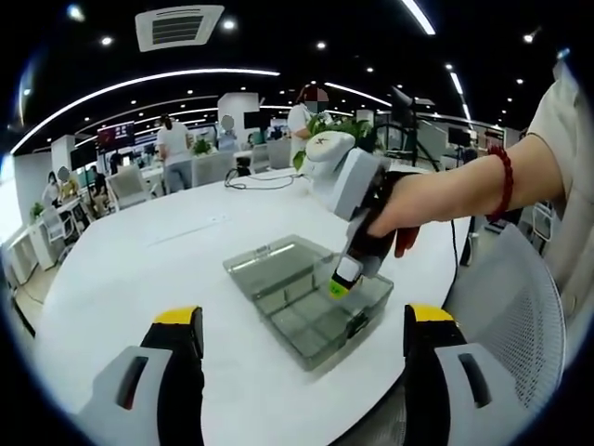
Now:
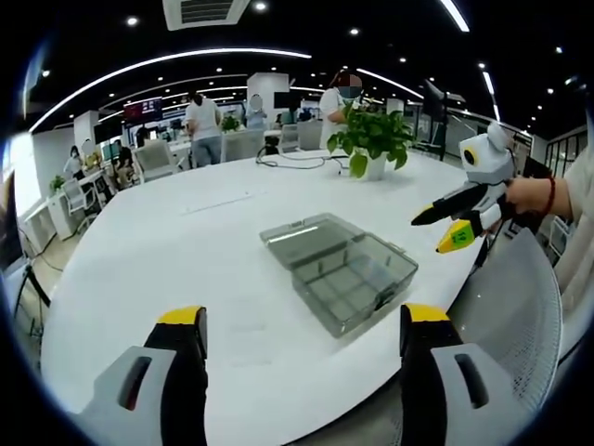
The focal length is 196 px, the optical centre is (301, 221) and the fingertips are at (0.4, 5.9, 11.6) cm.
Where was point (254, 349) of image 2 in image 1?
[223, 387]
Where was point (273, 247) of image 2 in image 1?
[237, 277]
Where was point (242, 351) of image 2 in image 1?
[211, 389]
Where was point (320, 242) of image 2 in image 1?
[286, 267]
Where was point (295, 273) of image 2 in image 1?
[258, 305]
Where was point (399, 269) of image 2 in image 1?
[373, 290]
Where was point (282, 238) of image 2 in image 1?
[247, 265]
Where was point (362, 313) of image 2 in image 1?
[335, 342]
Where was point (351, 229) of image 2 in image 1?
[318, 251]
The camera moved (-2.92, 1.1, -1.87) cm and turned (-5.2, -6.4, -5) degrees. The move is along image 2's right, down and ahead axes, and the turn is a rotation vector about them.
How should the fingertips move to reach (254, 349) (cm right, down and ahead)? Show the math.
In image 1: (223, 387)
Lens distortion: too large to triangulate
Depth by eye: about 19.2 cm
Right of the camera: about -5.6 cm
Down from the camera: about 15.1 cm
From the fingertips = (right, down, depth) - fingertips = (-5.6, 15.1, 19.2) - (0.4, 5.9, 11.6) = (-6.0, 9.2, 7.6) cm
Between the fingers? no
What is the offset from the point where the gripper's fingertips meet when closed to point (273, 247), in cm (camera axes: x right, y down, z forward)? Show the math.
In image 1: (237, 277)
Lens distortion: too large to triangulate
Depth by eye: about 32.2 cm
Right of the camera = (x - centre x) * depth / focal length = (273 - 301) * 32.2 / 196 = -4.6 cm
Down from the camera = (y - centre y) * depth / focal length = (247 - 221) * 32.2 / 196 = 4.3 cm
From the fingertips = (right, down, depth) - fingertips = (-4.6, 4.3, 32.2) - (0.4, 5.9, 11.6) = (-5.0, -1.6, 20.6) cm
Between the fingers? no
